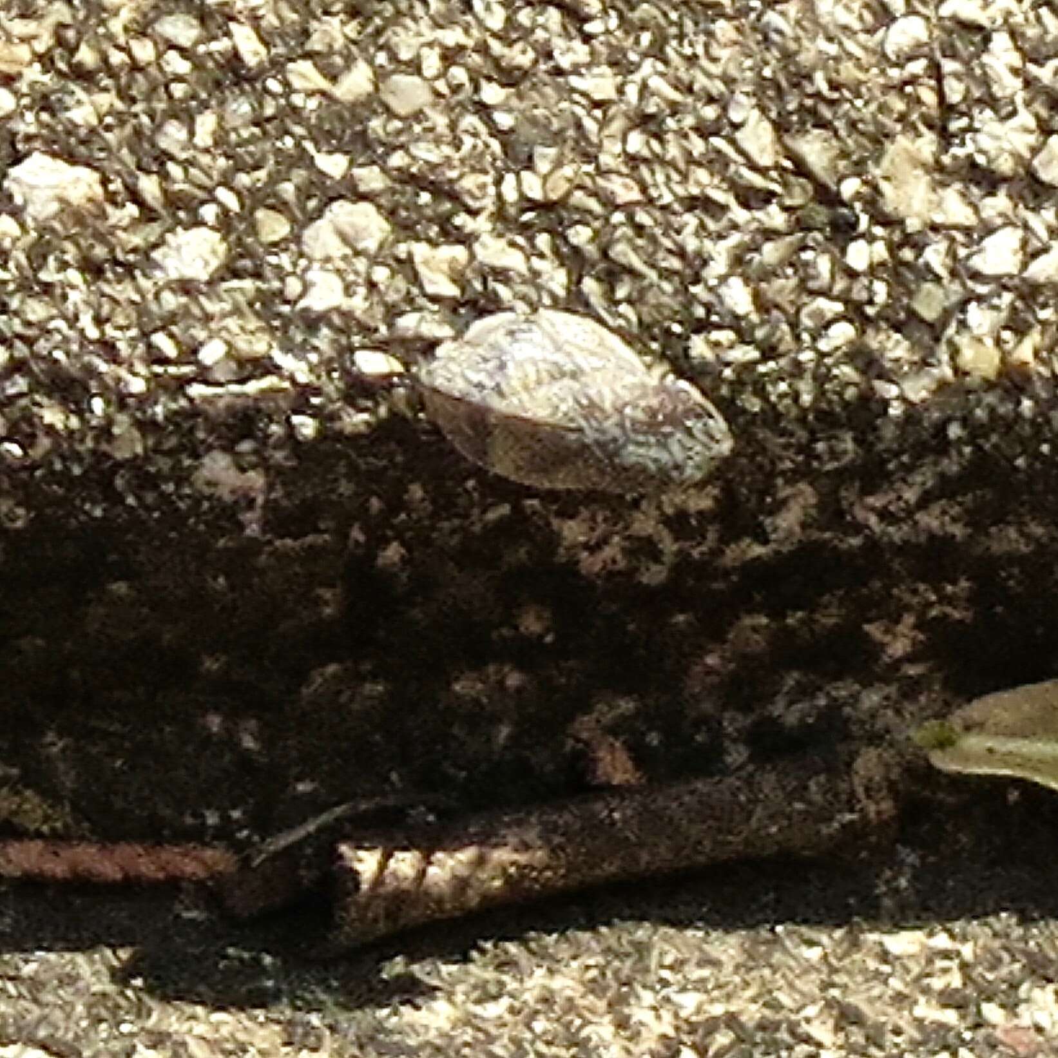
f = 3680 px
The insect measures ten millimetres across.
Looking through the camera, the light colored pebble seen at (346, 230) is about two hundred three millimetres away.
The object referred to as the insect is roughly eighteen millimetres long.
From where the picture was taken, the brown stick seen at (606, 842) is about two hundred eight millimetres away.
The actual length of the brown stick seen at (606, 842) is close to thirty-two millimetres.
